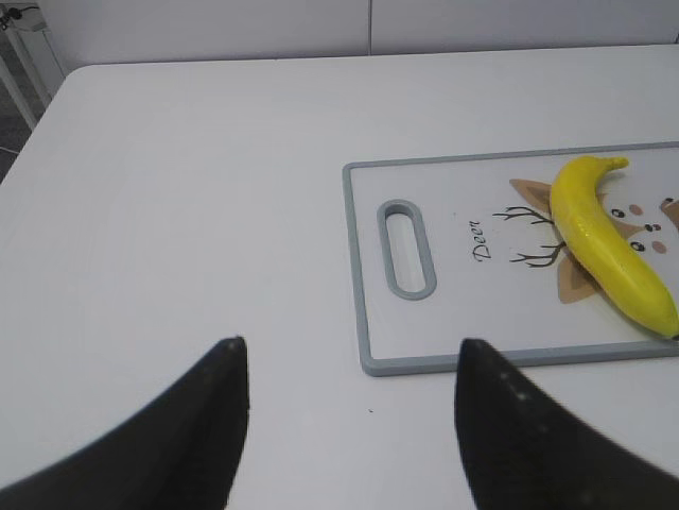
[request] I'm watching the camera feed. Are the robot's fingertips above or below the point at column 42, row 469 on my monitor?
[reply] above
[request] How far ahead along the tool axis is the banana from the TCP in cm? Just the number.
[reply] 27
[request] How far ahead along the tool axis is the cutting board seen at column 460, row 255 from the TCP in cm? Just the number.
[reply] 31
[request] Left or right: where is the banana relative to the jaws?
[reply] right
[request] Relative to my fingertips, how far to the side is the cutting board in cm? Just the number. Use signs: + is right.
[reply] +10
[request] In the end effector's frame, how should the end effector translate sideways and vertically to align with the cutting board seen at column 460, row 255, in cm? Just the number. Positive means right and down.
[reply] (+10, +10)
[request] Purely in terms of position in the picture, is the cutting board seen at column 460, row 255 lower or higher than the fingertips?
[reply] higher
